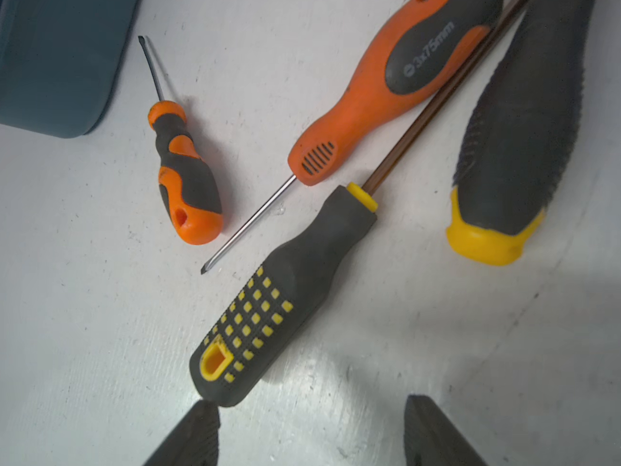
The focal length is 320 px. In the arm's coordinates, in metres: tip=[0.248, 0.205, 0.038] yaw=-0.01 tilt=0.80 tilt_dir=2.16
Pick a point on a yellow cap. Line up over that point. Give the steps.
Yellow cap: at (483, 245)
Going straight down, the gripper lands at: (341, 383)
Gap right in the picture ≈ 0.048 m
Gap up in the picture ≈ 0.043 m
Picture right, in the arm's axes = (cos(yaw), sin(yaw)) = (cos(-0.01), sin(-0.01)) = (1.000, -0.010)
Picture up, in the arm's axes = (-sin(yaw), cos(yaw)) = (0.010, 1.000)
Move = gap right × picture right + gap up × picture up = 0.048 × (1.000, -0.010) + 0.043 × (0.010, 1.000) = (0.048, 0.043) m
New position = tip + move = (0.248, 0.205) + (0.048, 0.043) = (0.296, 0.248) m
Distance to move = √(0.048² + 0.043²) = 0.064 m
Lined up to begin with (within 0.02 m)? 0.064 ≥ 0.02, so no
